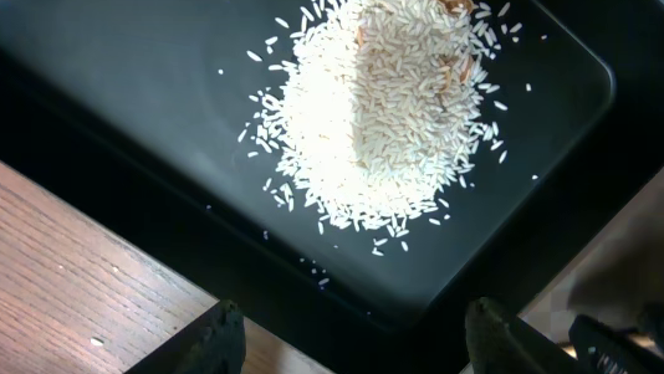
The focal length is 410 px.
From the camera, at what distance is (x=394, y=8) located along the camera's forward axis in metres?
0.167

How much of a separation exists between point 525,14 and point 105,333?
26.3 cm

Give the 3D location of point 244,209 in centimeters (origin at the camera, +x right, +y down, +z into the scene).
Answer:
(-4.2, 1.1, 19.9)

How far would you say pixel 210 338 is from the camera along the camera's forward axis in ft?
0.253

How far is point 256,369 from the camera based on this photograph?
0.229 m

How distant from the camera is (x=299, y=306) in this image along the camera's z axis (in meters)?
0.192

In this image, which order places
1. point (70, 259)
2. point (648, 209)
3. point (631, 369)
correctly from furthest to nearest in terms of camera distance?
point (70, 259) > point (648, 209) > point (631, 369)

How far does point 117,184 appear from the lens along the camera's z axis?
0.181 meters

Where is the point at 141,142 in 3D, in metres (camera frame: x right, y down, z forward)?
(-0.089, -0.021, 0.192)

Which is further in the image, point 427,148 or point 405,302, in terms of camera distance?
point 405,302

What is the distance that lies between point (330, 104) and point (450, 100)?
53 millimetres

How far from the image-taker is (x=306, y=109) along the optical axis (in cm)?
18.2

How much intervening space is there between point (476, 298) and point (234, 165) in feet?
0.429

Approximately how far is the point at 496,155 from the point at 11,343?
0.900 ft

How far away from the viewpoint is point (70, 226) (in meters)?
0.208

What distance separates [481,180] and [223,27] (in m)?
0.136

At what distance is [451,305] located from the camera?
0.199m

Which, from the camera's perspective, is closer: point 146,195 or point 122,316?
point 146,195

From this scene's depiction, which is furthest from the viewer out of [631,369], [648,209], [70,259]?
[70,259]

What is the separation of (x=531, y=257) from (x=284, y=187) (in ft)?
0.383

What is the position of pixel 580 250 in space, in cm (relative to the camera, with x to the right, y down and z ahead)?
(9.8, 2.5, 15.4)

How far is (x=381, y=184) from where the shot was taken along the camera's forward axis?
7.45 inches
